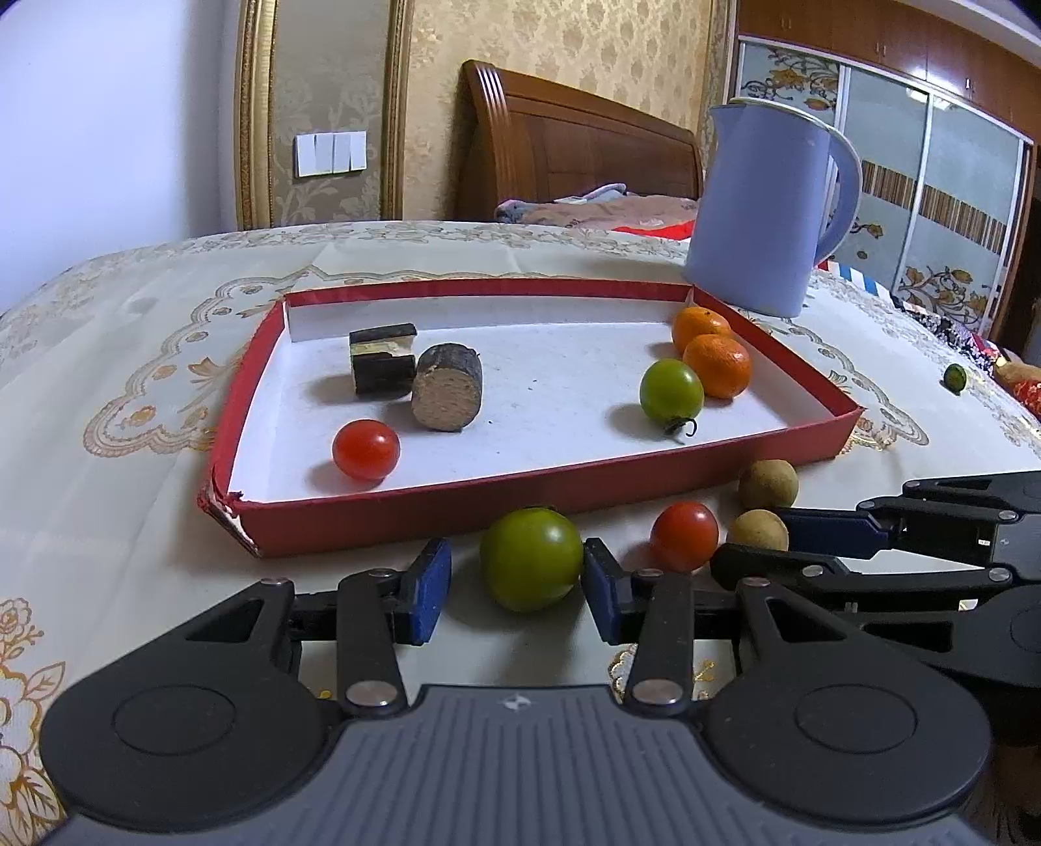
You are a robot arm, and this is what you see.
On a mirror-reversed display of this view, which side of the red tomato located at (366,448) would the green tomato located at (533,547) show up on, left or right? left
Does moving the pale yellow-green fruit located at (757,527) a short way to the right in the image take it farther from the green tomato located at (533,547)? yes
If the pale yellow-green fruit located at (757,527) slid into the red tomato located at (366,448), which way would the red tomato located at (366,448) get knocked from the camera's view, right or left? left
